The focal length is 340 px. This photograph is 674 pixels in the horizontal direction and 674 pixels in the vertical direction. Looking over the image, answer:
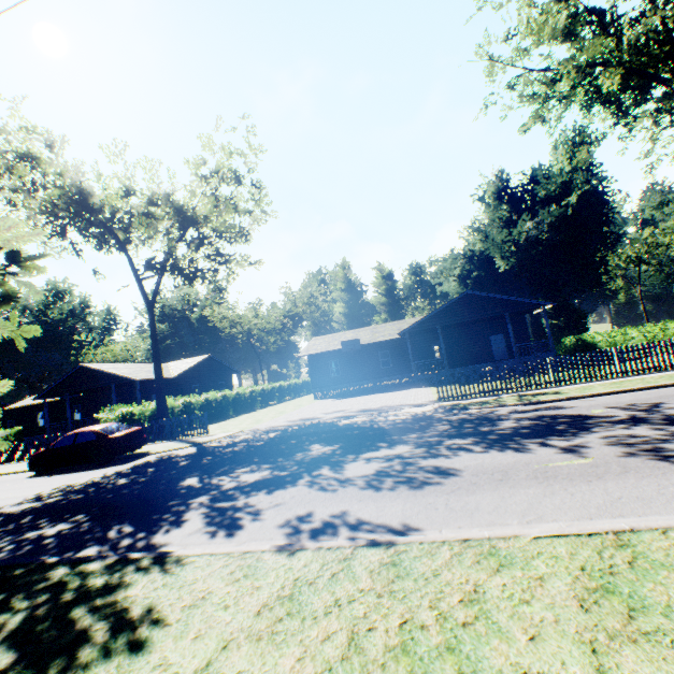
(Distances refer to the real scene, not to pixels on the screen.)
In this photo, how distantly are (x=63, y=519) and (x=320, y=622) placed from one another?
7.64 meters

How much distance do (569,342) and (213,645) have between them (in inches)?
1489

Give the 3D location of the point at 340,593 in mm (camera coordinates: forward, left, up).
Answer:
(3232, -28, -2404)

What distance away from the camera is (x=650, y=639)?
2.25 meters

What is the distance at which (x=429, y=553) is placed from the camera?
3.66 m

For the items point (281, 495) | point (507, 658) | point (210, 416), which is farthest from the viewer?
point (210, 416)

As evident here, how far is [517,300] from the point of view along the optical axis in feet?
82.8

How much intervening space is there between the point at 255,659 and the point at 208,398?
28.0 meters

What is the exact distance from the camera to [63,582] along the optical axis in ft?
14.4

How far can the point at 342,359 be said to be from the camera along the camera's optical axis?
110 ft

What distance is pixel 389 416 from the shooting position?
14.2 meters

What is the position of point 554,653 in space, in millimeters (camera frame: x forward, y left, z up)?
(2262, -1412, -2060)

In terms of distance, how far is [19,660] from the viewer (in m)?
3.05

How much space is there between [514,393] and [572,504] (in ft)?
35.5

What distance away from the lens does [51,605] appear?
3877 mm

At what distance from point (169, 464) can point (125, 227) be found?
19.3 m

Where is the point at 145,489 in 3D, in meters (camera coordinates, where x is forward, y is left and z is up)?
(8.98, 5.00, -3.99)

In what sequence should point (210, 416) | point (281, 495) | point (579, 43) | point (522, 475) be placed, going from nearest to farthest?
point (522, 475) < point (281, 495) < point (579, 43) < point (210, 416)

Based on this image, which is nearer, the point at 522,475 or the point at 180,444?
the point at 522,475

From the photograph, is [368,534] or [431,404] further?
[431,404]

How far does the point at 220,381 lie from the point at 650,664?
41882 mm

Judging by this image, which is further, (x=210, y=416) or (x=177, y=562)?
(x=210, y=416)

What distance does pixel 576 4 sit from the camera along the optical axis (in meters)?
18.1
